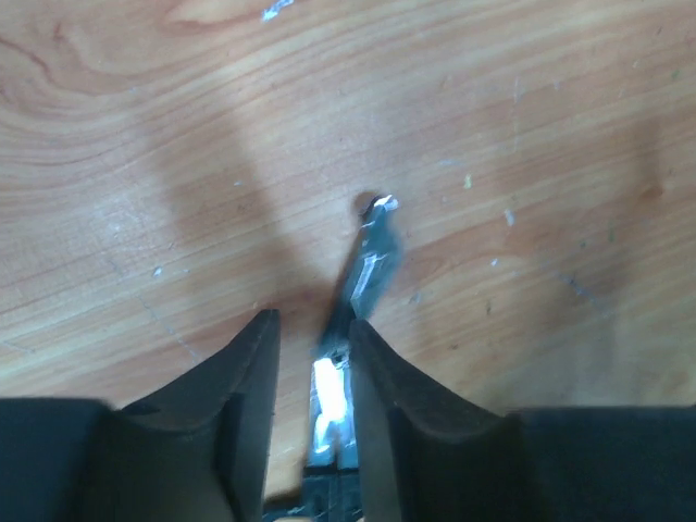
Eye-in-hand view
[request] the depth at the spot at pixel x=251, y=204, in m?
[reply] Somewhere near 0.14 m.
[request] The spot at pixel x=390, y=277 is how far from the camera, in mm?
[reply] Maybe 157 mm.
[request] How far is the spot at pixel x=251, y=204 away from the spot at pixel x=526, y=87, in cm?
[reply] Close to 9 cm.
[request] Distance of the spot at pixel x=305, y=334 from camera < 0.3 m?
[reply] Yep.
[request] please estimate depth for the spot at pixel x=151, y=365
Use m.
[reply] Depth: 0.14 m.
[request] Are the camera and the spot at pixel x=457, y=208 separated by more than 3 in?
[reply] Yep.
